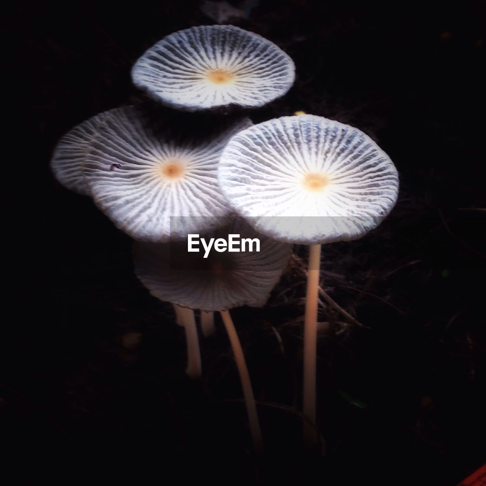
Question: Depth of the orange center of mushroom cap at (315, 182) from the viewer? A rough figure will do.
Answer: 0.09 m

